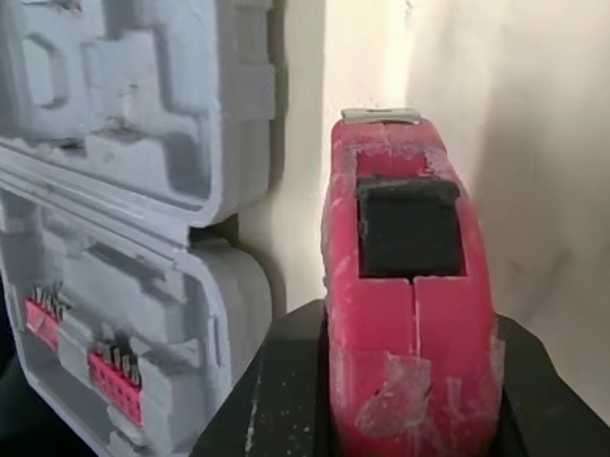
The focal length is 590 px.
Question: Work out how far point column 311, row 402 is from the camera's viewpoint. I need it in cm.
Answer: About 6 centimeters.

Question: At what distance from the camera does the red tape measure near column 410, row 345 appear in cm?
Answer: About 6 centimeters.

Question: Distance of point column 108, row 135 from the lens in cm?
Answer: About 20 centimeters.

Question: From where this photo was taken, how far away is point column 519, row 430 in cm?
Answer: About 6 centimeters.

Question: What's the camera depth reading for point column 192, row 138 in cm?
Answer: About 18 centimeters.

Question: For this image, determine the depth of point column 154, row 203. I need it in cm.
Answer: About 18 centimeters.

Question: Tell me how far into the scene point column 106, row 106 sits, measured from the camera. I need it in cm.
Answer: About 21 centimeters.

